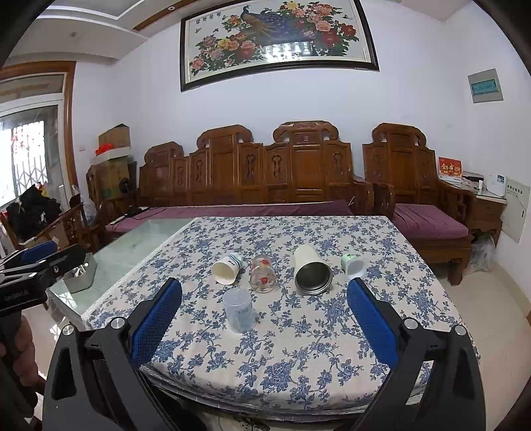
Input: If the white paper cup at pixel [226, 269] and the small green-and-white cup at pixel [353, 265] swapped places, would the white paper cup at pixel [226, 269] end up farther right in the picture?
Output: yes
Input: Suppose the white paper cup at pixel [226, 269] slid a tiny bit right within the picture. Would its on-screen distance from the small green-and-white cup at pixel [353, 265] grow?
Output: no
